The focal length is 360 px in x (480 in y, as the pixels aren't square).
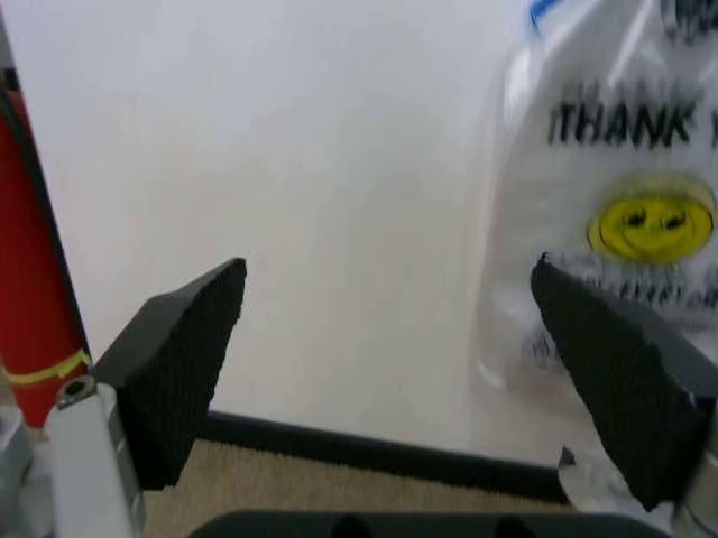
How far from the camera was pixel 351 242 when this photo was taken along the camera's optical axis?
0.49 m

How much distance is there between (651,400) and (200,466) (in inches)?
25.98

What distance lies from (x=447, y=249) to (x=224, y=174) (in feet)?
1.00

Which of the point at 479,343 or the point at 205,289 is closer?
the point at 205,289

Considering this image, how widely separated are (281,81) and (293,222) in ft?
0.44

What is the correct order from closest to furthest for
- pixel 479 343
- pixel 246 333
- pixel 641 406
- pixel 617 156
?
pixel 641 406 → pixel 617 156 → pixel 479 343 → pixel 246 333

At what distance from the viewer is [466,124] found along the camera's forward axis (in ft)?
1.40

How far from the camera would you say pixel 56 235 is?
570mm

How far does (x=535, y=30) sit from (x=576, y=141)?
0.324 ft

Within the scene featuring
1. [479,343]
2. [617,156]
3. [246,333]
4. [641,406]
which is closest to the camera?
[641,406]

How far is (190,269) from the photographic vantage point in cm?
54.2

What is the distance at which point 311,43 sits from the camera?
42.1cm

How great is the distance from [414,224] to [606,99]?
0.744ft

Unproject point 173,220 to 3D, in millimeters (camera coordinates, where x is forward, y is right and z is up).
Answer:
(518, -260, 54)

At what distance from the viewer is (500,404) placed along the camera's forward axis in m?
0.54

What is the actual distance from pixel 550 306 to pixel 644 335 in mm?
32

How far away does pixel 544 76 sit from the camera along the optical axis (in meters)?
0.35

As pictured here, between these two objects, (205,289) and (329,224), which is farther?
(329,224)

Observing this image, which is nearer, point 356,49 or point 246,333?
point 356,49

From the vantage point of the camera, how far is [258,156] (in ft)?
1.55

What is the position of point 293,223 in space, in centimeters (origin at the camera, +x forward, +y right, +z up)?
(49.5, -8.5, 4.8)

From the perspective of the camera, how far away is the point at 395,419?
0.58 metres

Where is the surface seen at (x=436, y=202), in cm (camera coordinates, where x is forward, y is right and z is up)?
(46.1, 10.2, 6.5)
